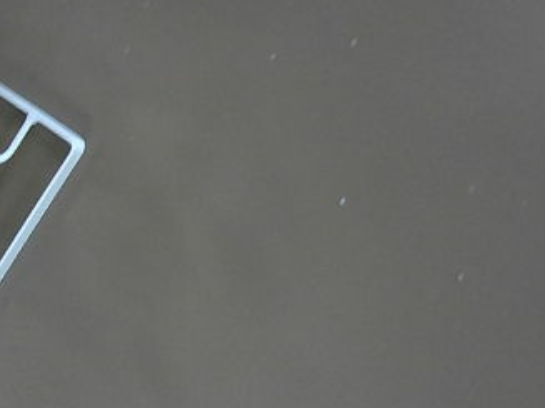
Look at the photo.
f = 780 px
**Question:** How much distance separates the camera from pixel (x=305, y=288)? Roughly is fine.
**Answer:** Roughly 37cm from the viewpoint.

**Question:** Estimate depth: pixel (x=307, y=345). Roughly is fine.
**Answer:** The camera is 38cm from pixel (x=307, y=345).

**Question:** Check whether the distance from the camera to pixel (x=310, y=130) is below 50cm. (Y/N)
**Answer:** Y

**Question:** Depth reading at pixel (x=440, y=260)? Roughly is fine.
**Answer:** It's 37cm away.

